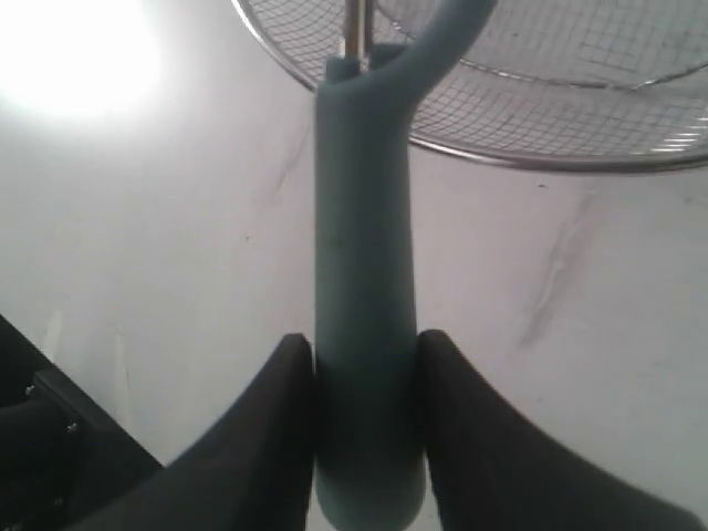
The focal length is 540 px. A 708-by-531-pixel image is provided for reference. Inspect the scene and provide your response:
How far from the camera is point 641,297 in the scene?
0.788ft

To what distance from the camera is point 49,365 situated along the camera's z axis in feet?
1.594

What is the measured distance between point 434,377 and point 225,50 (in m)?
0.339

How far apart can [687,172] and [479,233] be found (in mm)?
93

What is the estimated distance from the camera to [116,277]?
0.437 m

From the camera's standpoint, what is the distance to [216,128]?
1.248ft

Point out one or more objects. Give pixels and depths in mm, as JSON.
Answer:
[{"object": "peeler", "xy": [364, 221], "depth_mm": 104}, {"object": "basket", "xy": [553, 163], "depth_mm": 194}]

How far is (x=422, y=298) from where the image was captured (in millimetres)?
293

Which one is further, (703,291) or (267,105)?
(267,105)

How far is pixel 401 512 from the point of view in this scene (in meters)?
0.102

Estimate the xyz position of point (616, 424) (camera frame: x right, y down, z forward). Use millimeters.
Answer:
(117, 81, 243)

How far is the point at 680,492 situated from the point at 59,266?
1.561ft

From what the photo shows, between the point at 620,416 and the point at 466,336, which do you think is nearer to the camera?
the point at 620,416

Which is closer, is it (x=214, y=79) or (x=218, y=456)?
(x=218, y=456)

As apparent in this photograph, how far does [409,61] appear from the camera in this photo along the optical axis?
0.107 metres

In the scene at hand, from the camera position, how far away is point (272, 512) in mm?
76

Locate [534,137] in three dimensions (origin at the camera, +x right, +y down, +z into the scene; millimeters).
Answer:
(88, -50, 264)

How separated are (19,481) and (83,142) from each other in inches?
10.90
